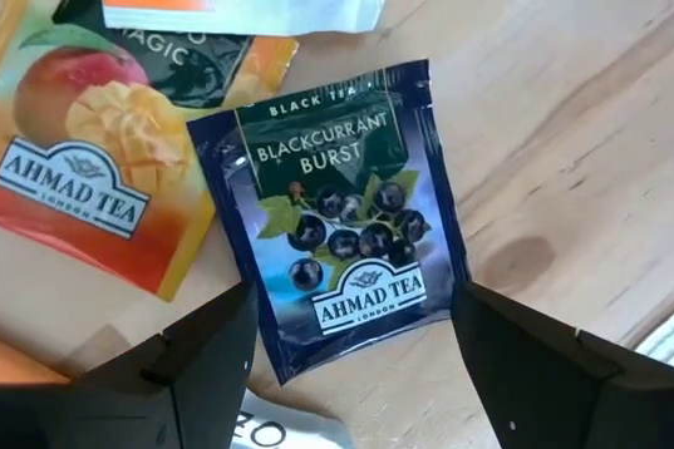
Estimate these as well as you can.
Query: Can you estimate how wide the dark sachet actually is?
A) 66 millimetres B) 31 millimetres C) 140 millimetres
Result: A) 66 millimetres
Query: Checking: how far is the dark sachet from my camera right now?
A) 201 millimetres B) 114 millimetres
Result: B) 114 millimetres
